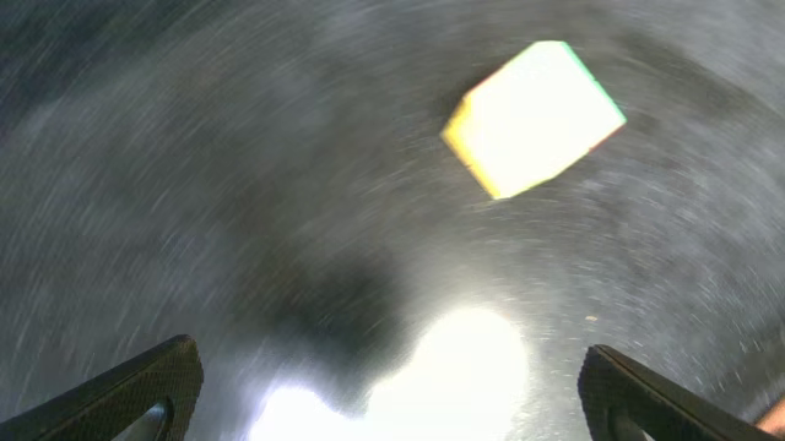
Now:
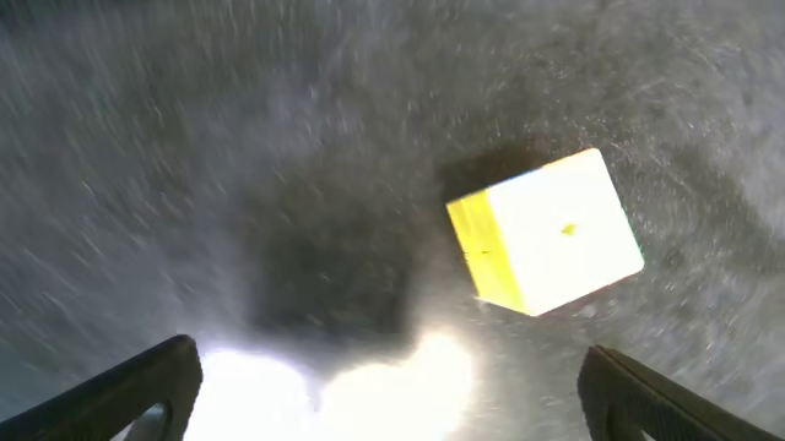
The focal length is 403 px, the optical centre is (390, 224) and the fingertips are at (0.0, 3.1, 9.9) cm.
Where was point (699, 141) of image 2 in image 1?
[640, 25]
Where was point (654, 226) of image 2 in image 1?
[621, 101]
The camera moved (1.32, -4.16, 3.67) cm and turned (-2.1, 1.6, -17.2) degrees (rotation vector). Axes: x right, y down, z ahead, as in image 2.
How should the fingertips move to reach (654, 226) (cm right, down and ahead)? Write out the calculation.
Match in image 1: (621, 101)
Lens distortion: small
Without the rotation = (621, 101) rotated by (2.1, -1.6, 17.2) degrees = (636, 159)
Shift in y = 159 − 226 = -67 px
Pixels from centre = 159 − 224 = -65 px
Depth = (focal length × move down − pixels from centre × move ahead) / shift = (403 × (-4.16) − (-65) × 3.67) / (-67) = (-1676.48 − (-238.55)) / (-67) = -1437.93 / (-67) = 21.5 cm
Right of the camera = (x − centre x) × depth / focal length = (654 − 390) × 21.5 / 403 = 14.1 cm
Down from the camera = (y − centre y) × depth / focal length = (226 − 224) × 21.5 / 403 = 0.1 cm
Offset = (right, down, depth) − fingertips = (14.1, 0.1, 21.5) − (0.0, 3.1, 9.9) = (14.1, -3.0, 11.6) cm
If I closed now, would that point be between the fingertips? no
